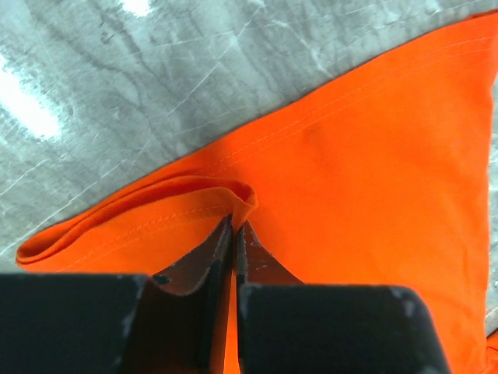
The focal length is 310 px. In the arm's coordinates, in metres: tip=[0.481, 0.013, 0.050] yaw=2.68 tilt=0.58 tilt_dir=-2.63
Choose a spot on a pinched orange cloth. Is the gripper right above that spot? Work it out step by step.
Pinched orange cloth: at (366, 173)
Where the gripper would land: (226, 209)
Offset right in the picture ~ 0.098 m
Offset up in the picture ~ 0.006 m
Picture right, in the arm's axes = (cos(yaw), sin(yaw)) = (cos(2.68), sin(2.68)) = (-0.895, 0.445)
Picture up, in the arm's axes = (-sin(yaw), cos(yaw)) = (-0.445, -0.895)
Move = offset right * picture right + offset up * picture up = 0.098 * (-0.895, 0.445) + 0.006 * (-0.445, -0.895) = (-0.090, 0.038) m
New position = tip + move = (0.481, 0.013) + (-0.090, 0.038) = (0.391, 0.051) m
Length of the move = sqrt((-0.090)**2 + 0.038**2) = 0.098 m
Lined up (within 0.02 m)? 0.098 >= 0.02, so no
